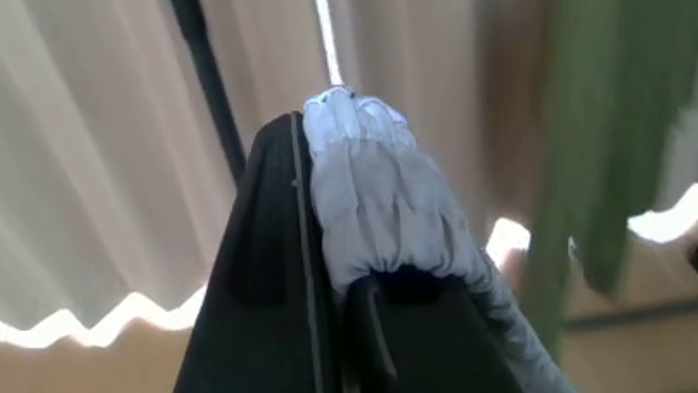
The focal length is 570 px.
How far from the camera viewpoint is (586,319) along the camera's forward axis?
1.067 meters

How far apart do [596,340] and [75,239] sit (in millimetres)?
941

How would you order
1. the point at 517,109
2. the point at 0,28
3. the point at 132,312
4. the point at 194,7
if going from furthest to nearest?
the point at 132,312 > the point at 517,109 > the point at 0,28 > the point at 194,7

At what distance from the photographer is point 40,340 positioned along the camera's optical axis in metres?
1.159

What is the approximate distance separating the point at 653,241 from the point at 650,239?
0.010 meters

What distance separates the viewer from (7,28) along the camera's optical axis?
27.72 inches

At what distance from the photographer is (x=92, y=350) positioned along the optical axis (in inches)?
44.86

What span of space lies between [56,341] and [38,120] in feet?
1.843

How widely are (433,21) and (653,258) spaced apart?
64.9 centimetres

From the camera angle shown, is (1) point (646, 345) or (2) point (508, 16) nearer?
(2) point (508, 16)

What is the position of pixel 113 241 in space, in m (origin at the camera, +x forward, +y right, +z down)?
(1.032, -0.448, 0.086)

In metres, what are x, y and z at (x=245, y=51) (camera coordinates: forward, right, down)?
(0.828, -0.157, -0.221)

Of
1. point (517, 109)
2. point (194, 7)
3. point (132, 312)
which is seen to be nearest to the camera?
point (194, 7)

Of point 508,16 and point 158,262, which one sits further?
point 158,262

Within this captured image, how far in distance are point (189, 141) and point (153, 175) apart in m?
0.115

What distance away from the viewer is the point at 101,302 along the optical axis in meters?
1.136

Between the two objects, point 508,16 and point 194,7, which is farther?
point 508,16

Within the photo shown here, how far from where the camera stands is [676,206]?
117.7 cm

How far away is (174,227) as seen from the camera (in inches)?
39.96

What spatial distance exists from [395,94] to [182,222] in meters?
0.448

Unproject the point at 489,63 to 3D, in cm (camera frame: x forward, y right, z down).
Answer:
(88.1, 21.0, -20.5)

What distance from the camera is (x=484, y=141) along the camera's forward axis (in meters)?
0.982

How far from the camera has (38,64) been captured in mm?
739
